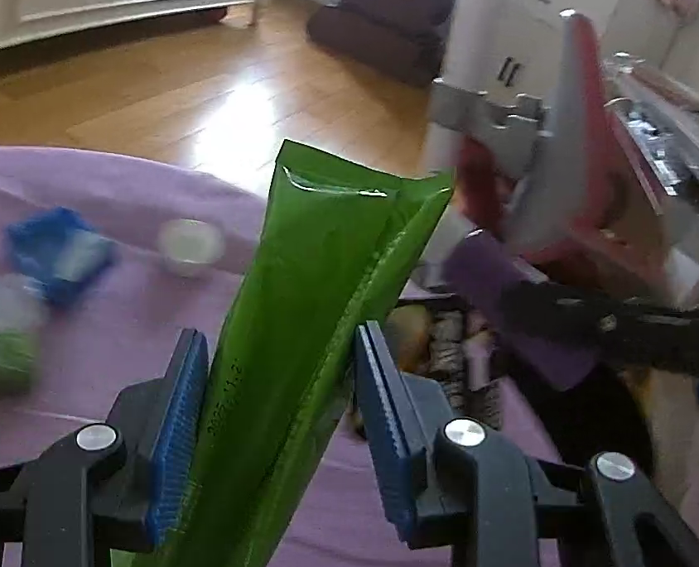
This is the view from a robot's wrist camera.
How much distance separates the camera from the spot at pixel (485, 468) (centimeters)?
Roughly 7.2 centimeters.
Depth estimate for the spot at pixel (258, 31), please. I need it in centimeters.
Approximately 249.5 centimeters.
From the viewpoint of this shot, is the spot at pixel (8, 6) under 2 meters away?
Yes.
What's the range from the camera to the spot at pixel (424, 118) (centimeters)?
Estimated at 241.7 centimeters.
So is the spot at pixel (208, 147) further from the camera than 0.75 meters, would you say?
Yes.
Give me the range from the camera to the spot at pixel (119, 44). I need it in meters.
1.775 meters from the camera.
